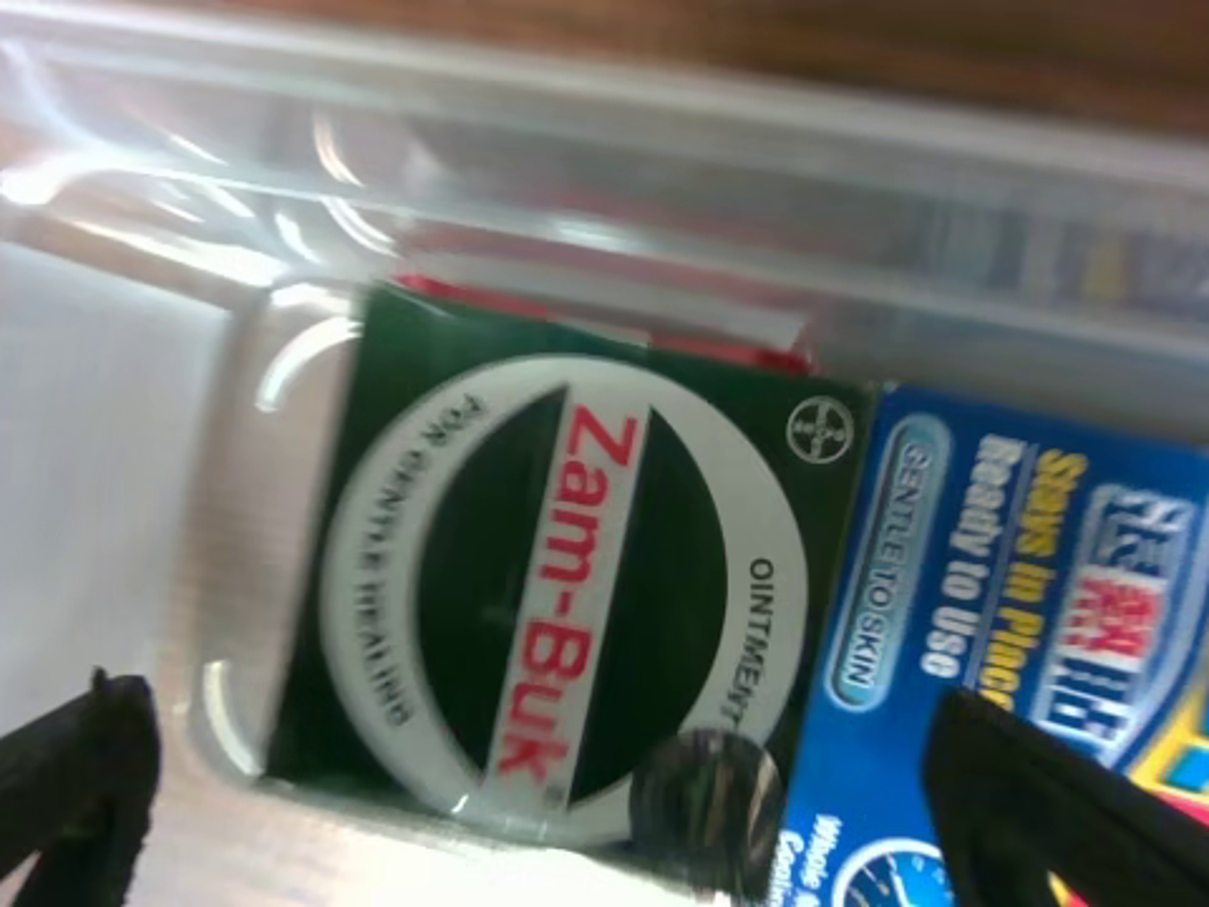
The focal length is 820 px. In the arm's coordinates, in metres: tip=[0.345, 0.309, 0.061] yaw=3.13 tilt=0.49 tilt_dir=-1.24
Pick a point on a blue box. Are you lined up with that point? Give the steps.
Blue box: at (1096, 575)
Where the gripper would land: (537, 750)
Offset right in the picture ≈ 0.075 m
Offset up in the picture ≈ 0.018 m
Picture right, in the arm's axes = (cos(yaw), sin(yaw)) = (cos(3.13), sin(3.13)) = (-1.000, 0.012)
Picture up, in the arm's axes = (-sin(yaw), cos(yaw)) = (-0.012, -1.000)
Move = offset right * picture right + offset up * picture up = 0.075 * (-1.000, 0.012) + 0.018 * (-0.012, -1.000) = (-0.075, -0.017) m
Goal = tip + move = (0.345, 0.309) + (-0.075, -0.017) = (0.270, 0.292) m
Distance to move = sqrt((-0.075)^2 + (-0.017)^2) = 0.077 m
Lined up (within 0.02 m)? 0.077 >= 0.02, so no
